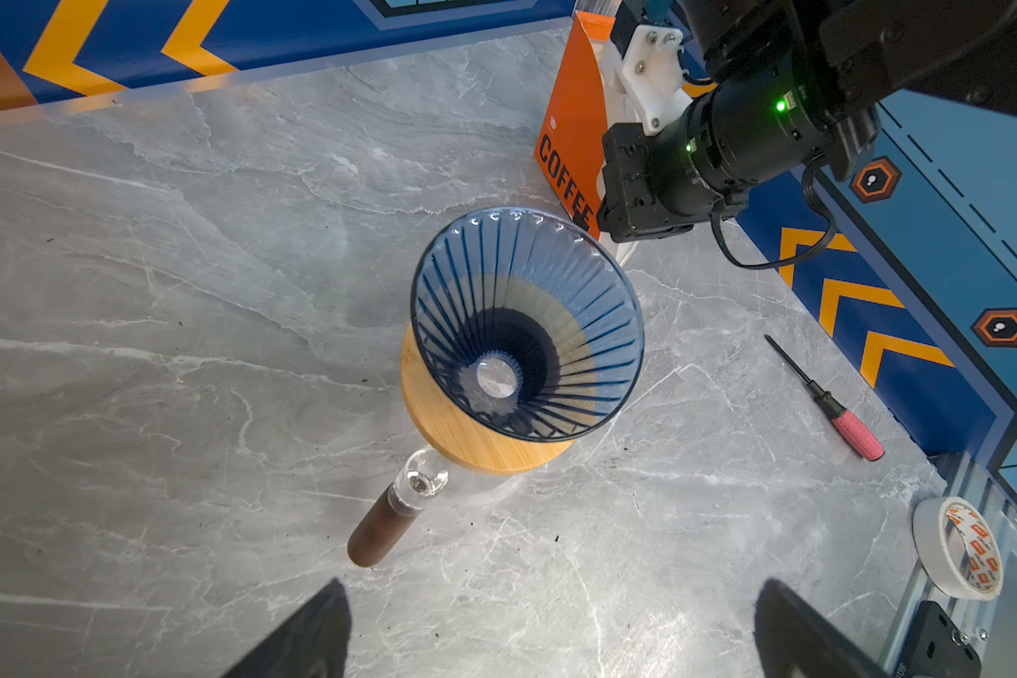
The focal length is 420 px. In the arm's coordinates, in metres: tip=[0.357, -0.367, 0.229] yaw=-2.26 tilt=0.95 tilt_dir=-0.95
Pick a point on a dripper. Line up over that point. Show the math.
Dripper: pixel (526, 324)
Spot straight below the gripper: (441, 589)
Gap right in the image ≈ 0.015 m
Gap up in the image ≈ 0.116 m
Image right, in the arm's axes = (cos(yaw), sin(yaw)) = (cos(-2.26), sin(-2.26)) = (-0.636, -0.772)
Image up, in the arm's axes = (-sin(yaw), cos(yaw)) = (0.772, -0.636)
Move = gap right × image right + gap up × image up = 0.015 × (-0.636, -0.772) + 0.116 × (0.772, -0.636) = (0.080, -0.085) m
New position = tip + move = (0.357, -0.367) + (0.080, -0.085) = (0.437, -0.452) m
Distance to move = √(0.080² + (-0.085)²) = 0.117 m
Lined up to begin with (within 0.02 m)? 0.117 ≥ 0.02, so no
